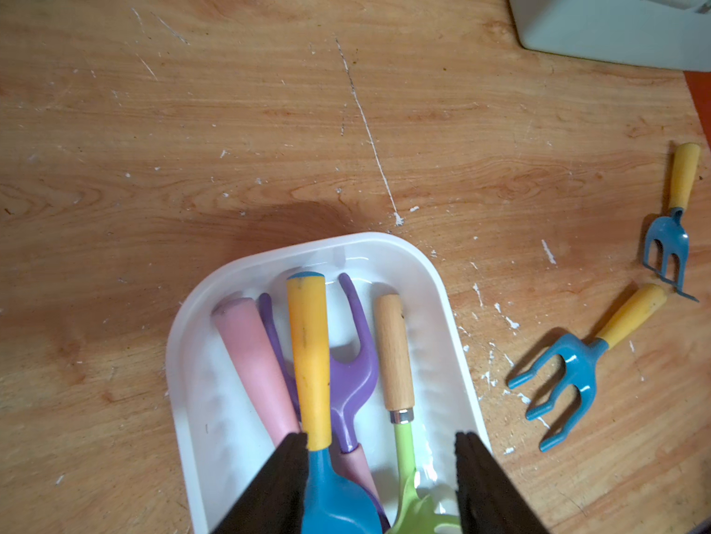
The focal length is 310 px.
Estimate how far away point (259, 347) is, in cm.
19.3
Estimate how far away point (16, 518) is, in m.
0.17
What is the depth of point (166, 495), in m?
0.20
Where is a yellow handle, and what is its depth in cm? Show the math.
Pixel: (305, 285)
Endpoints: (294, 362), (329, 360)
Apparent size = sqrt((329 - 294)**2 + (362 - 360)**2) = 35 px
Actual size ~ 2.2 cm
Distance from the camera = focal length * actual size / apparent size = 310 * 2.2 / 35 = 19.5 cm
